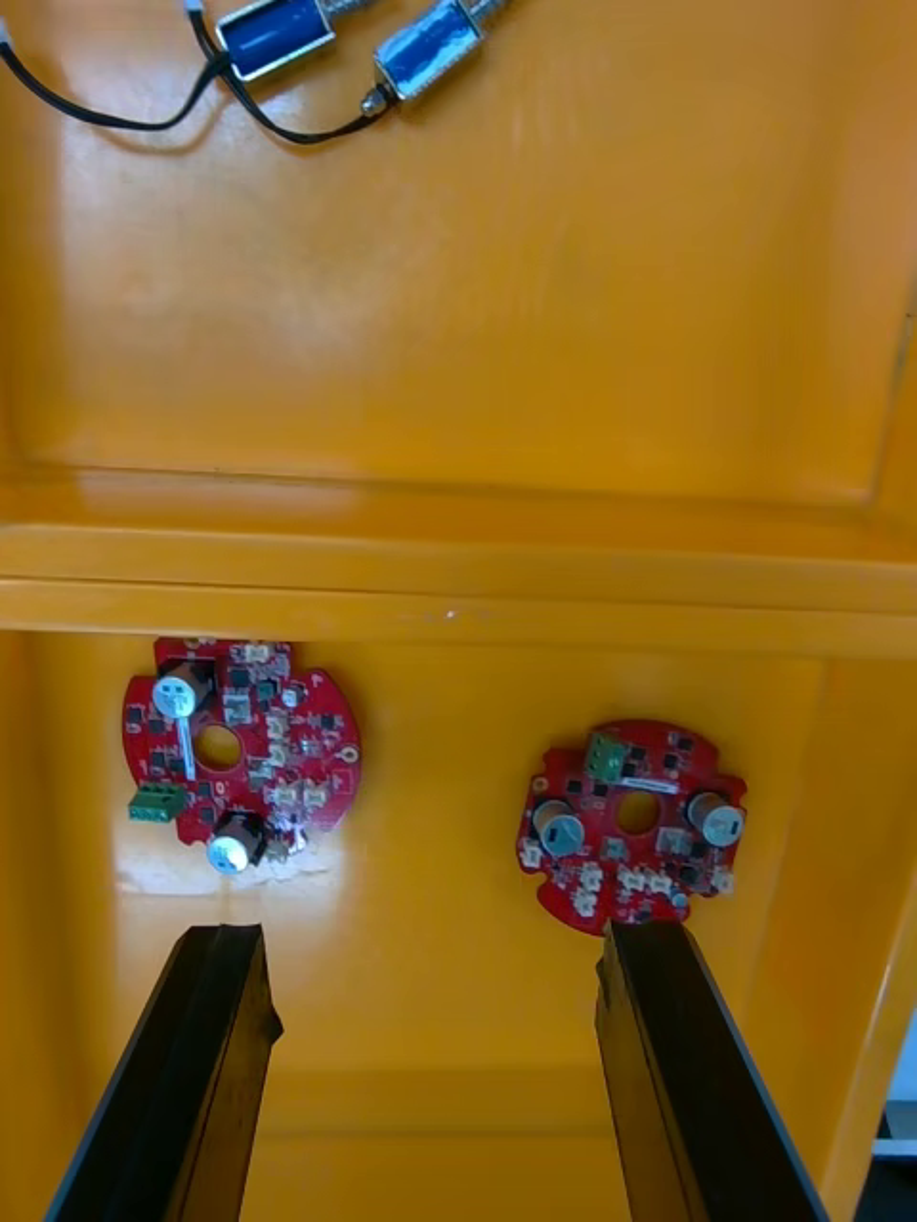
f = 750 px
Operator: Reading the photo left to right like a line of English text, do you come to the circuit board near [629, 821] after or before the photo's centre?
Robot: After.
Operator: If the photo were flipped horizontally, which side would the circuit board near [629, 821] be on, left or right?
Robot: Left.
Operator: If arms enter from the left and right edges of the photo and the nearer arm always does the grasp, should the left arm take the silver cylindrical component near [721, 825]?
Robot: No.
Operator: If the silver cylindrical component near [721, 825] is nudged a bit to the right in the camera view, does the horizontal gap between it and the green terminal block near [148, 804] shrink?
Robot: No.
